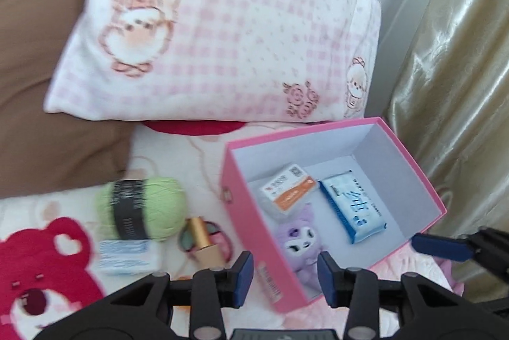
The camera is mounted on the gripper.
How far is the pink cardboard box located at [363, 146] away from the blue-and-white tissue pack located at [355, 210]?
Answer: 0.140 m
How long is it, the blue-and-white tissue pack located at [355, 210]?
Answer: 0.119 m
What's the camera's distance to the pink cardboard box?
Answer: 0.481 m
